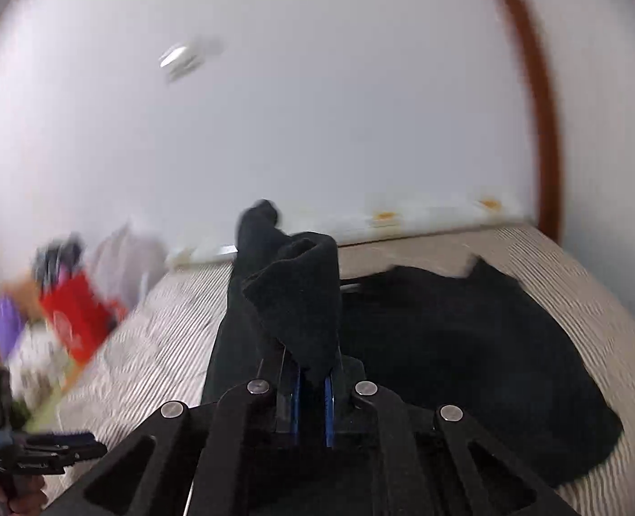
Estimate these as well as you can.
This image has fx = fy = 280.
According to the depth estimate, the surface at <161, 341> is 15.3 inches from the camera.
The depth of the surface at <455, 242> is 18.7 inches.
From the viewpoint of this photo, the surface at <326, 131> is 20.3 inches away.
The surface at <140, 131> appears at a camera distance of 21.3 inches.
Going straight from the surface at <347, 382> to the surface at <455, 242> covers 18.5 inches.
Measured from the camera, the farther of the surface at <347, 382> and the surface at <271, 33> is the surface at <271, 33>.
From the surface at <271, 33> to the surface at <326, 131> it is 10.0 inches.
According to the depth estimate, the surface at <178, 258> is 24.6 inches from the camera.
